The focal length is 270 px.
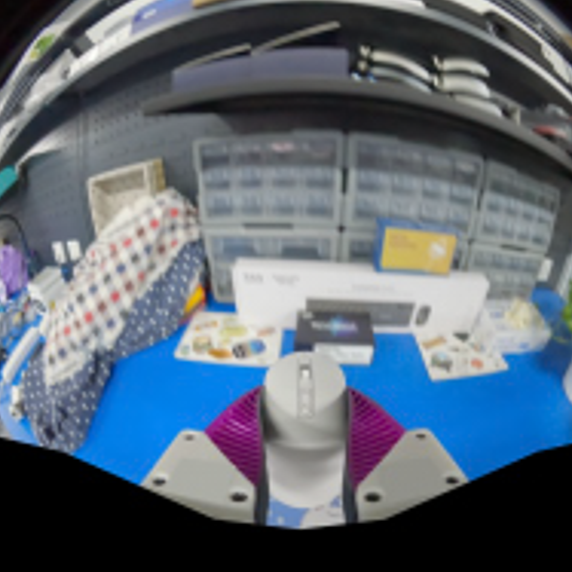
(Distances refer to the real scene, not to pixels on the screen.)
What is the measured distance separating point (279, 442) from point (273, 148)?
1.442 ft

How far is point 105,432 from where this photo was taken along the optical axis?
31.0cm

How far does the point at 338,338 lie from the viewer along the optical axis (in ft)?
1.457

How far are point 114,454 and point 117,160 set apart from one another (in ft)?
2.453

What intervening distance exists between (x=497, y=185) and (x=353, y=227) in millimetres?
321

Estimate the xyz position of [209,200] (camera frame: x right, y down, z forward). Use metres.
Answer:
(-0.151, -0.167, 0.493)

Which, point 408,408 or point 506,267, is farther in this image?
point 506,267

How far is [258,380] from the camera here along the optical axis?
0.428 metres

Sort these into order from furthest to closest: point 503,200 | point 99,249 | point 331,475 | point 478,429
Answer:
point 99,249 → point 503,200 → point 478,429 → point 331,475

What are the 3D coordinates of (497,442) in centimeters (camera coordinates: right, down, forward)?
(33.1, 25.1, 26.0)

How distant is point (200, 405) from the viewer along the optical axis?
38.3 centimetres

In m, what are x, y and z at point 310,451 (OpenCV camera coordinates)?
(0.011, 0.085, 0.118)

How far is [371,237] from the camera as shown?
0.482 meters

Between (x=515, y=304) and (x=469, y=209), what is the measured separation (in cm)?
25.6

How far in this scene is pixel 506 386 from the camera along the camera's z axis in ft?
1.139

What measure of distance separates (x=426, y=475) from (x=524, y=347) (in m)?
0.604

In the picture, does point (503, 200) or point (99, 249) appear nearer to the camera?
point (503, 200)

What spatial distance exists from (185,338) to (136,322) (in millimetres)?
109

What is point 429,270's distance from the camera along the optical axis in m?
0.433

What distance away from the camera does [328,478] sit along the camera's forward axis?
0.128 m

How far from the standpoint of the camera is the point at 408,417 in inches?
13.57

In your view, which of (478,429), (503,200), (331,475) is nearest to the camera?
(331,475)

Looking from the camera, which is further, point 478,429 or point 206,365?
point 206,365
